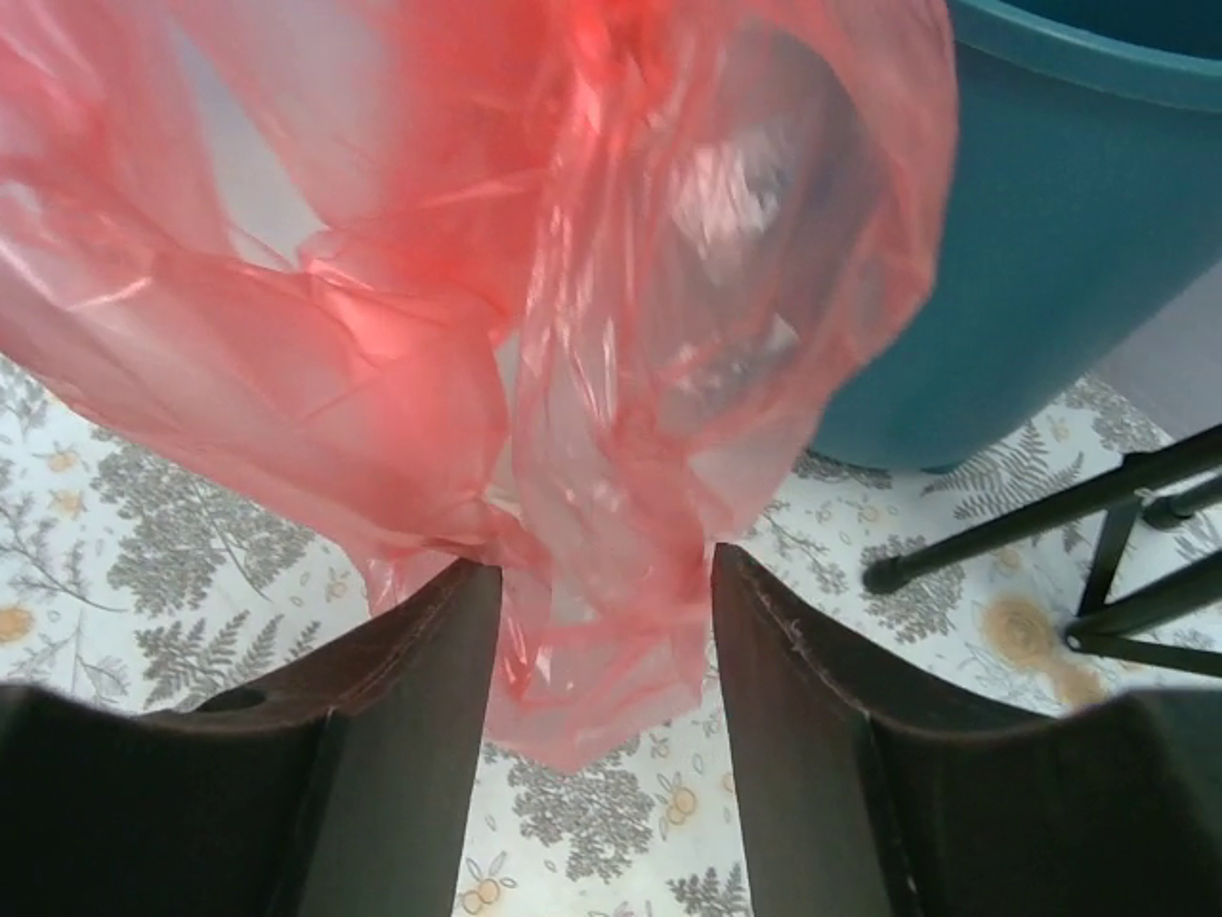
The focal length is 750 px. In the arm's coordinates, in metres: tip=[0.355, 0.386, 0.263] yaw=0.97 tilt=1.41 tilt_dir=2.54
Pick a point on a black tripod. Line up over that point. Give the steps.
Black tripod: pixel (1100, 631)
Going straight down, the gripper lands at: (587, 768)
Gap right in the picture ≈ 0.251 m
Gap up in the picture ≈ 0.062 m
Picture right, in the arm's axes = (cos(yaw), sin(yaw)) = (cos(0.97), sin(0.97)) = (0.565, 0.825)
Picture up, in the arm's axes = (-sin(yaw), cos(yaw)) = (-0.825, 0.565)
Move = gap right × picture right + gap up × picture up = 0.251 × (0.565, 0.825) + 0.062 × (-0.825, 0.565) = (0.091, 0.242) m
Target = tip + move = (0.355, 0.386) + (0.091, 0.242) = (0.446, 0.628) m
Length of the move = √(0.091² + 0.242²) = 0.259 m
Lined up before moving (within 0.02 m)? 0.259 ≥ 0.02, so no
